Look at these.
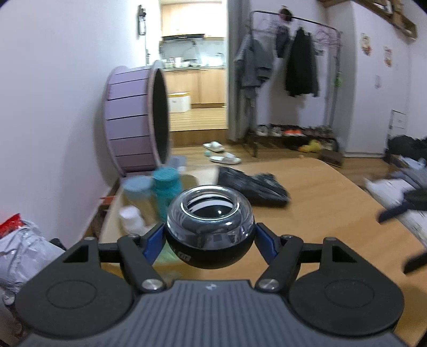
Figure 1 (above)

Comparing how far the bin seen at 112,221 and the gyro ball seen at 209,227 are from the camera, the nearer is the gyro ball.
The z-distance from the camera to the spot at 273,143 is 215.3 cm.
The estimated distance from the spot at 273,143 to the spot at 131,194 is 207.9 cm.
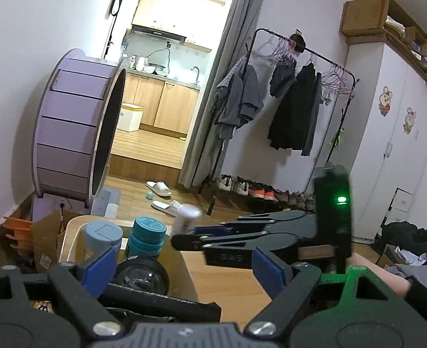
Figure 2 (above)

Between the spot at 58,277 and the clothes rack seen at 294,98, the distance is 200.4 cm.
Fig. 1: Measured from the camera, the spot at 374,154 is 184.1 cm away.
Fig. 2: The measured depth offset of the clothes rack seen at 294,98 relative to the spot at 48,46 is 89.6 cm.
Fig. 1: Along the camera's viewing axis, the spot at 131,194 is 30.2 cm out.
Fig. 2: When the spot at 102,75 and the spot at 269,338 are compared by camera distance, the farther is the spot at 102,75.
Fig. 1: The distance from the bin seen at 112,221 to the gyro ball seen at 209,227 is 20.5 cm.
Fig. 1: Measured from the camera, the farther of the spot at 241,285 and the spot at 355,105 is the spot at 355,105.
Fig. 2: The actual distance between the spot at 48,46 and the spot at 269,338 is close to 136.7 cm.
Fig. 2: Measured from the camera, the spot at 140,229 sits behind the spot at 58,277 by 23.7 cm.
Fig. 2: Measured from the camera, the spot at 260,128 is 225.4 cm away.
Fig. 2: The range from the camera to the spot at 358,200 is 215.2 cm.
